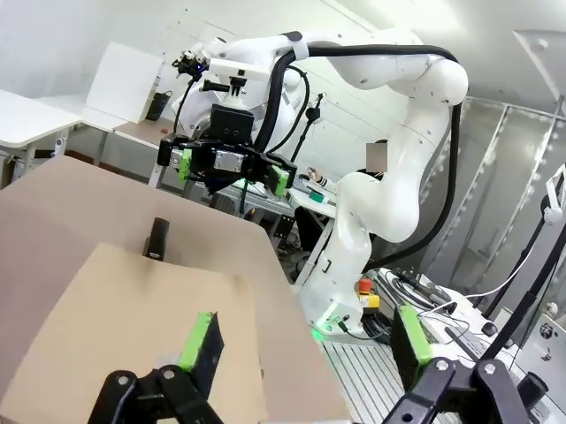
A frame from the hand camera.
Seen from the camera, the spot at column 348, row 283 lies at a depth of 30 inches.
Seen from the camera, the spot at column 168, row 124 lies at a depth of 87 inches.
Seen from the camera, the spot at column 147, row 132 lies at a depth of 67 inches.
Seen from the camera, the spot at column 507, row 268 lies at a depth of 84 inches.
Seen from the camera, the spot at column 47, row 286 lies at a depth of 12 inches.
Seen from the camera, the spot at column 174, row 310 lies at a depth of 11 inches.
